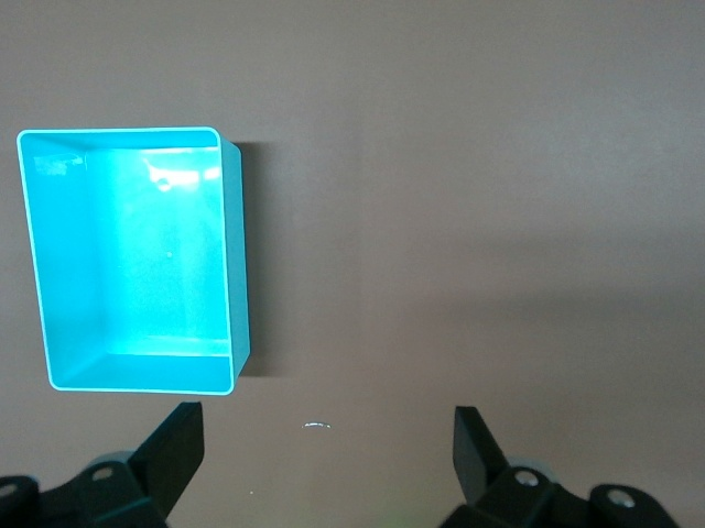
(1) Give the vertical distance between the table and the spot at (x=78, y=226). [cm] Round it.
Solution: ~2 cm.
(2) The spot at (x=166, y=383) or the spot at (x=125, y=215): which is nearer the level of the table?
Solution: The spot at (x=125, y=215).
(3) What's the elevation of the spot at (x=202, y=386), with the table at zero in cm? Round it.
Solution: ~9 cm.
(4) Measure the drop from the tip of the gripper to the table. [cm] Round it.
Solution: ~44 cm.
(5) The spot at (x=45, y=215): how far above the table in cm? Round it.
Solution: ~7 cm.
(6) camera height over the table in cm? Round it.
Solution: ~59 cm.
